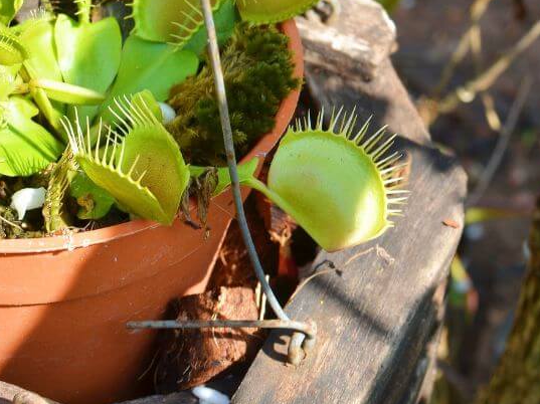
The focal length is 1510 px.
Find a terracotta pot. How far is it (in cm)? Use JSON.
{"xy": [15, 280], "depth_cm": 28.5}
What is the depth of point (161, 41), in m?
0.319
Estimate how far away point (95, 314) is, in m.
0.299
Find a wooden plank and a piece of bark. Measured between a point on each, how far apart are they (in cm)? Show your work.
Wooden plank: at (359, 294), depth ≈ 30.1 cm
Piece of bark: at (216, 303), depth ≈ 30.8 cm
Offset in the image plane ≈ 2.8 cm
Depth offset = 30.8 - 30.1 = 0.7 cm
Distance = sqrt(offset in the image plane^2 + depth offset^2) = sqrt(2.8^2 + 0.7^2) = 2.9 cm
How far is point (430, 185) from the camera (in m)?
0.322
